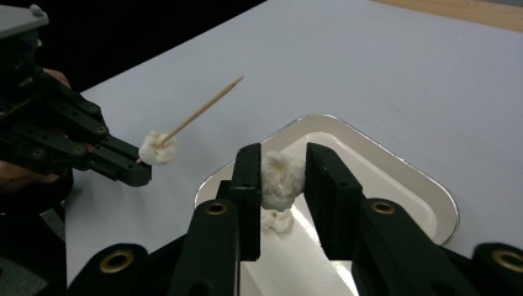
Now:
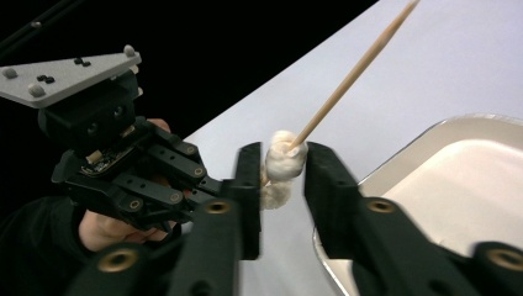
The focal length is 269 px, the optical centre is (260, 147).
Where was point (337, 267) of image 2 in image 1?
hidden
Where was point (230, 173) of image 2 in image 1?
[131, 133]
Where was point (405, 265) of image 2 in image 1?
on the gripper
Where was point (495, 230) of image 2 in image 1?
hidden
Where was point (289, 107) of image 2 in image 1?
[197, 76]
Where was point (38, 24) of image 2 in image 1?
out of view
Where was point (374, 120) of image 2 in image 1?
[264, 103]
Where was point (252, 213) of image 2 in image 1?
on the gripper
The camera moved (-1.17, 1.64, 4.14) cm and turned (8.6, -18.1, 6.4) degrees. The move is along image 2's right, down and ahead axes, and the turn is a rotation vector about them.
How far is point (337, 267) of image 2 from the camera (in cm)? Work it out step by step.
Match in image 1: hidden, so can't triangulate
Depth by eye ≈ 17.0 cm
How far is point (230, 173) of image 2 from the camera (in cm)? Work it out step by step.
Match in image 1: (131, 133)
Lens distortion: small
Without the rotation = (131, 133) rotated by (-8.6, 18.1, -6.4) degrees = (225, 182)
Disparity in y = 182 - 173 = 9 px, too small to triangulate
Depth by eye ≈ 32.5 cm
